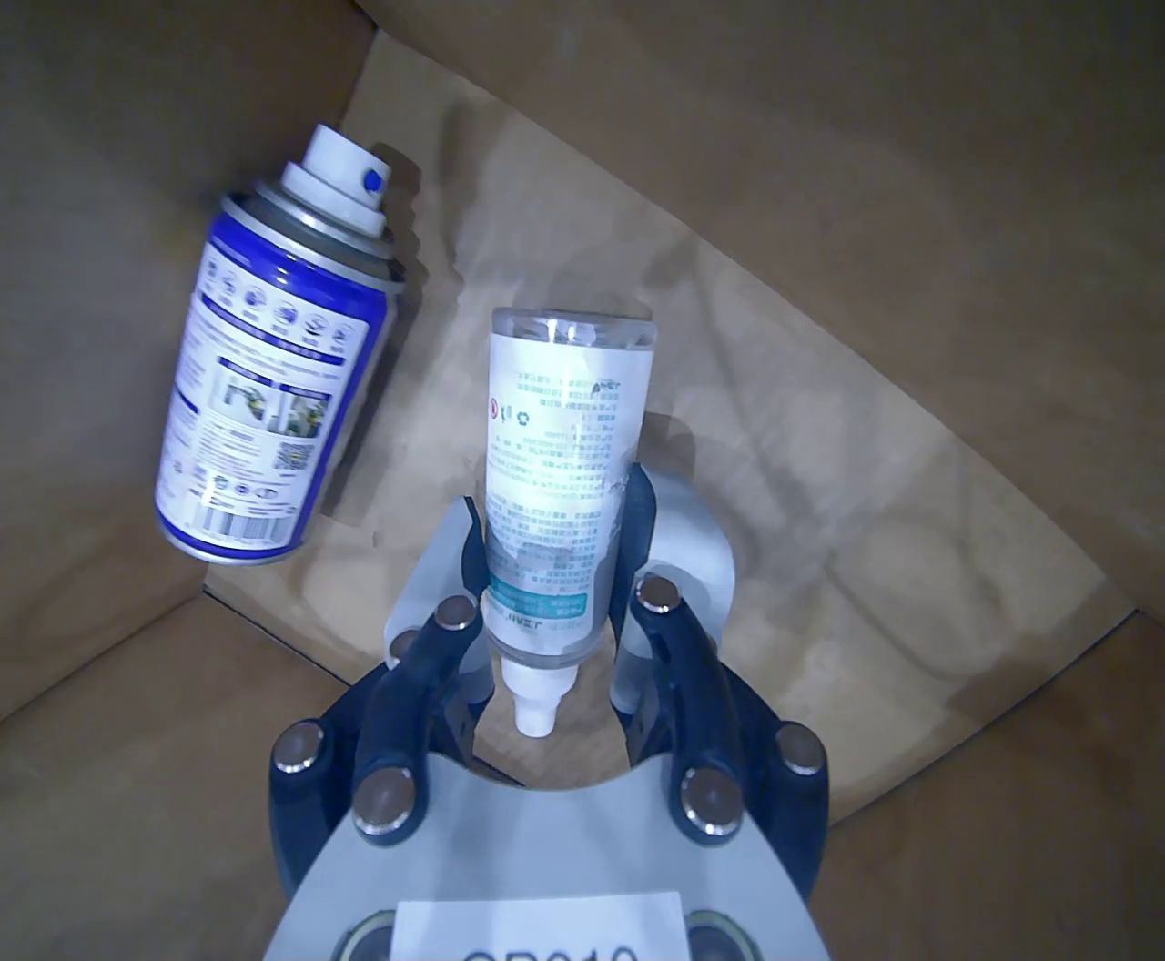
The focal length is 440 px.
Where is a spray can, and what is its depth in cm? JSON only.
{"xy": [568, 379], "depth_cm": 10.3}
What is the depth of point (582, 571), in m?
0.112
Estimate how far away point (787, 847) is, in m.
0.057
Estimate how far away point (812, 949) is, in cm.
5.0
